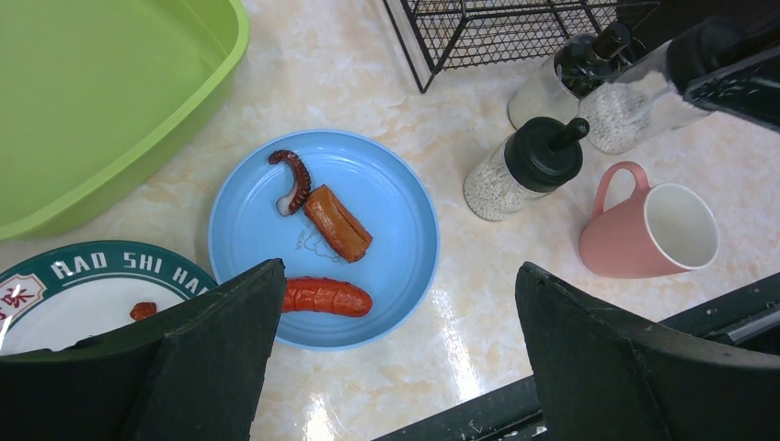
Quick sanity check: is the black-lidded jar at pixel (534,163) closer than 10 cm to the end effector tips?
no
Along the line the hand is pointing, how far ahead of the fingertips does the sausage at pixel (317,294) lie?
It's 8.2 cm.
From fingertips to the pink mug, what's the distance?
Something like 28.9 cm.
Find the left/right offset of the sausage at pixel (317,294) relative to the tips of the gripper.
6.5 cm left, approximately.
Quick one: lateral offset from the jaws to the blue plate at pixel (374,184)?
For the blue plate: 2.2 cm left.
depth of the blue plate
Close to 39.2 cm.
